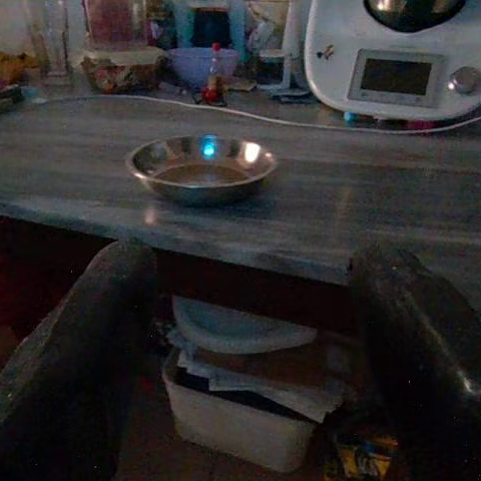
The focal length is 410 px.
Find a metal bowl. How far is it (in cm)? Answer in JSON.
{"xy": [201, 169], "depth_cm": 40.1}
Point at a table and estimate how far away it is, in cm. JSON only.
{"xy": [423, 215], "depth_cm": 34.6}
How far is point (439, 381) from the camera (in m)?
0.062
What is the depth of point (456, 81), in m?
0.542
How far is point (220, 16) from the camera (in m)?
0.833
